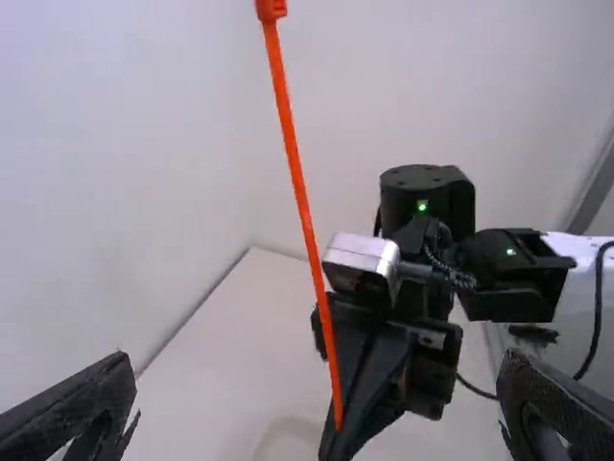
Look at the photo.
Tell me the distance from the viewpoint to the spot at (81, 242). [cm] Leave out the unit.
Answer:
49.9
please estimate depth for the spot at (562, 424)
[cm] Leave out the unit.
Answer:
7.1
Would the spot at (303, 254) be farther from the viewpoint than the spot at (246, 309)? Reply YES or NO.
Answer:
YES
Checking: how far is the spot at (129, 396) from my camera right now? [cm] Leave out the unit.
Answer:
9.2
Which is nearer to us in this shot, the spot at (484, 317) or the spot at (340, 413)?
Answer:
spot at (340, 413)
What's the straight distance from the spot at (81, 242) over to the spot at (129, 396)? [cm] Leave out the unit.
Answer:
48.8
